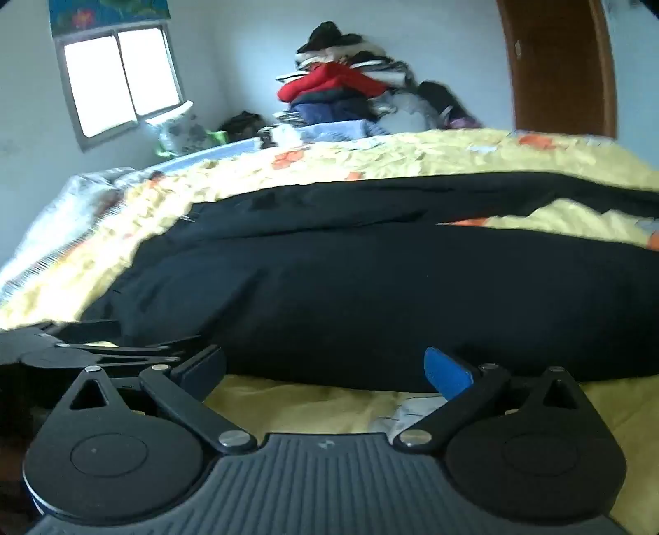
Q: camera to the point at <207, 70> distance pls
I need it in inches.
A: about 91 inches
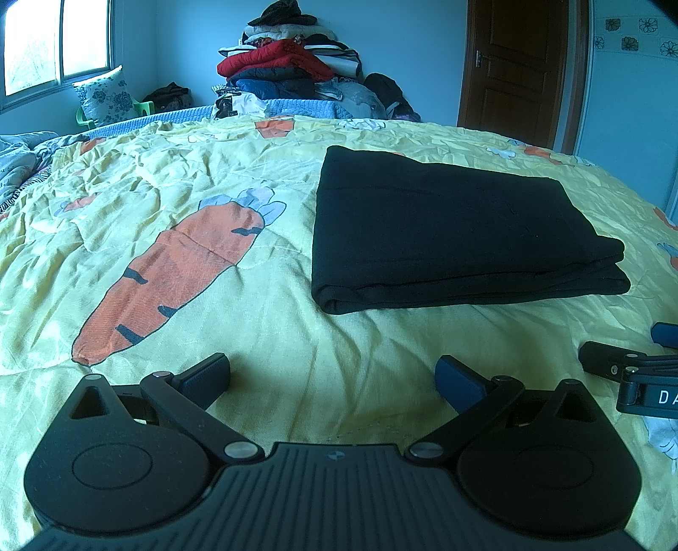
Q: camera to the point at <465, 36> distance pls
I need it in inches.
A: about 64 inches
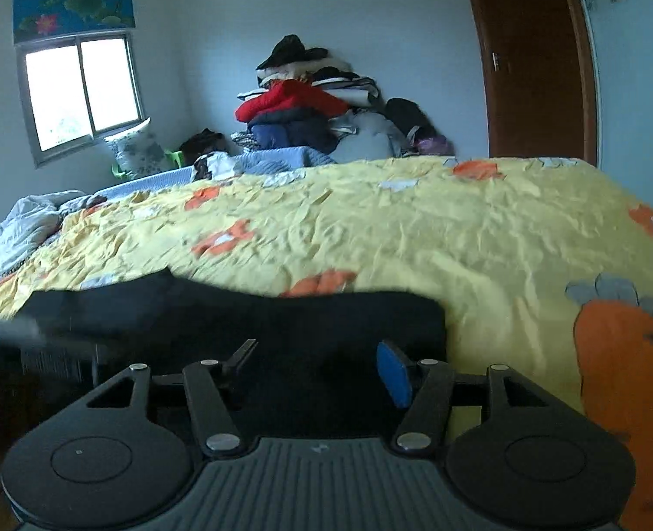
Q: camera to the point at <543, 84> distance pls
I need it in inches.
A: about 62 inches
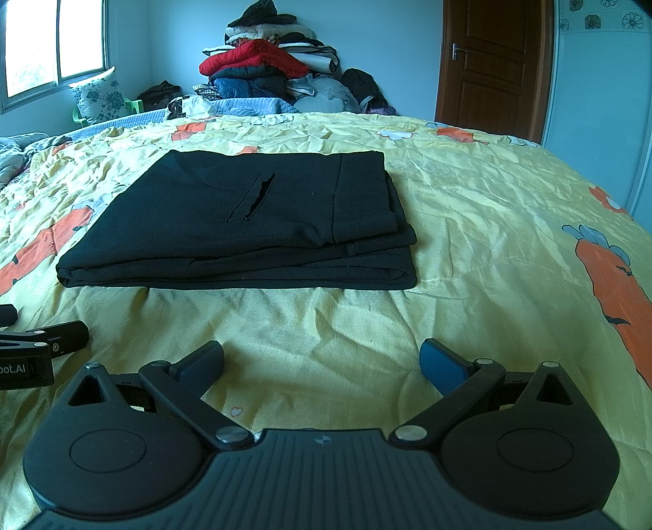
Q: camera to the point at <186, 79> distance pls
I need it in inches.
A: about 82 inches
